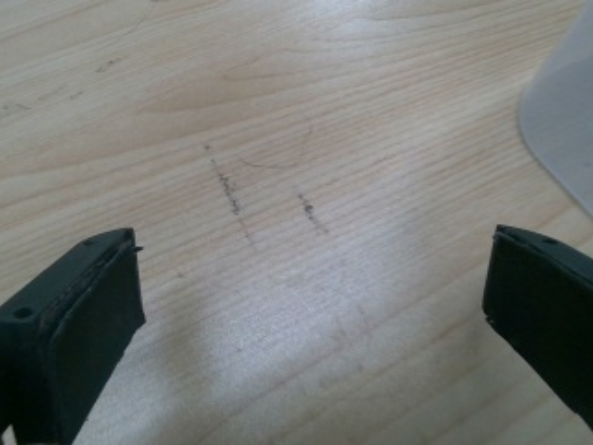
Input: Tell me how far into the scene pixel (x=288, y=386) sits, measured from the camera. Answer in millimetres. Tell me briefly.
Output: Seen from the camera, pixel (x=288, y=386) lies at a depth of 111 millimetres.
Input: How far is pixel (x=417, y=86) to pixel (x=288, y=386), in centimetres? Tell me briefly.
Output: distance from pixel (x=417, y=86) to pixel (x=288, y=386) is roughly 11.6 centimetres
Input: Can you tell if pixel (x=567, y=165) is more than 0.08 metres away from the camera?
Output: Yes
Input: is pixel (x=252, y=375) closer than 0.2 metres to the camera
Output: Yes
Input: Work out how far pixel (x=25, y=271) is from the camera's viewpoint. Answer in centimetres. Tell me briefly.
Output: The depth of pixel (x=25, y=271) is 12.3 centimetres.
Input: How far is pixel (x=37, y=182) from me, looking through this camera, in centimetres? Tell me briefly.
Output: The distance between the lens and pixel (x=37, y=182) is 13.6 centimetres.
